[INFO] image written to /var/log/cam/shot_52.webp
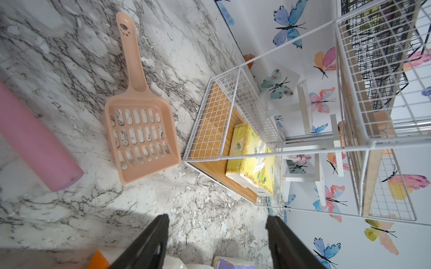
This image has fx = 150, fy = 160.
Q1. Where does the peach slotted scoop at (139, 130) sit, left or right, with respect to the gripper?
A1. left

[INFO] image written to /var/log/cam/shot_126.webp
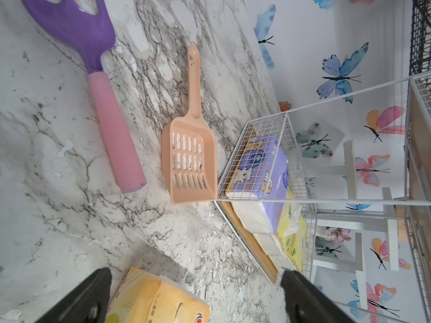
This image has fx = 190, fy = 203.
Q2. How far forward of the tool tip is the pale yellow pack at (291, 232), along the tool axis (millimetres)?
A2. 203 millimeters

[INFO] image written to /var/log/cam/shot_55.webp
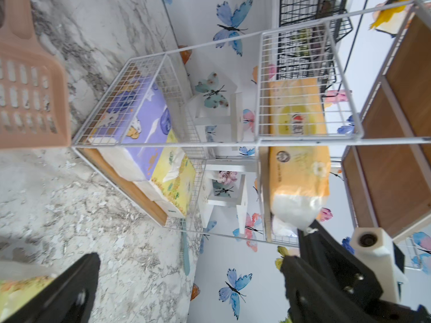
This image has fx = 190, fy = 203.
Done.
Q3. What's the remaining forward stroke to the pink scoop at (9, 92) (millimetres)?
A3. 139 millimeters

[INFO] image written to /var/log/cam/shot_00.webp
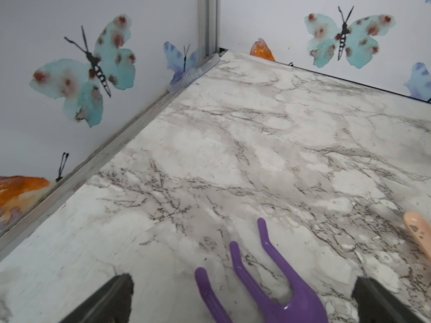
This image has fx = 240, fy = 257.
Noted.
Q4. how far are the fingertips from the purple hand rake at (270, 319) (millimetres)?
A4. 94 millimeters

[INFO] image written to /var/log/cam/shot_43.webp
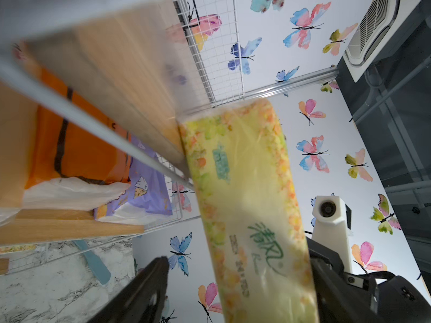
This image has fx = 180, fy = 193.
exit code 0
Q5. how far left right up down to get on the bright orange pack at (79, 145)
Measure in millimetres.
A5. left by 129 millimeters, then up by 34 millimeters

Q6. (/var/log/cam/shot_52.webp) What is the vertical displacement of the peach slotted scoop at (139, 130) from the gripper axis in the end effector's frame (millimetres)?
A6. up by 2 millimeters

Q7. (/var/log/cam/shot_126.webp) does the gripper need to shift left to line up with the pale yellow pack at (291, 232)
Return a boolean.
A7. false

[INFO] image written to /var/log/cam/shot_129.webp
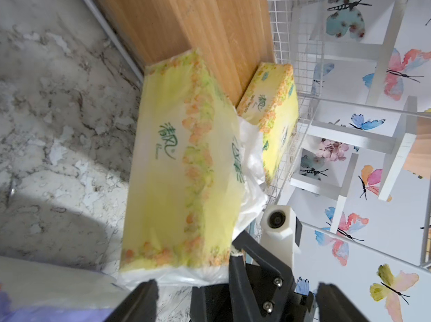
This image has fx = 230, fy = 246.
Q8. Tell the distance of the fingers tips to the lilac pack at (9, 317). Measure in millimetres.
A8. 87 millimeters

